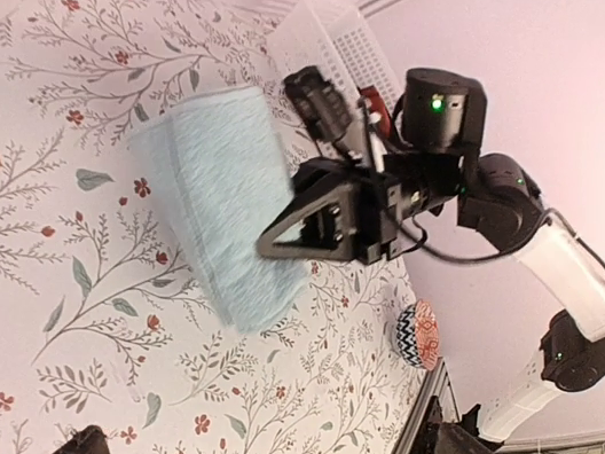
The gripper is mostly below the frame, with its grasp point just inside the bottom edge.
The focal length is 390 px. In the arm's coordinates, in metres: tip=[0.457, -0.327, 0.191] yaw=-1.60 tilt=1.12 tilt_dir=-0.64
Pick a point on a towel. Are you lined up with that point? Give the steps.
Towel: pixel (224, 204)
Spot straight below the gripper: (48, 409)
Error right in the image ≈ 0.058 m
Error up in the image ≈ 0.131 m
Image right, in the arm's axes = (cos(yaw), sin(yaw)) = (cos(-1.60), sin(-1.60)) = (-0.029, -1.000)
Image up, in the arm's axes = (-sin(yaw), cos(yaw)) = (1.000, -0.029)
Move = error right × image right + error up × image up = 0.058 × (-0.029, -1.000) + 0.131 × (1.000, -0.029) = (0.129, -0.062) m
Goal = tip + move = (0.457, -0.327) + (0.129, -0.062) = (0.586, -0.389) m
Length of the move = √(0.129² + (-0.062)²) = 0.143 m
Lined up (within 0.02 m)? 0.143 ≥ 0.02, so no
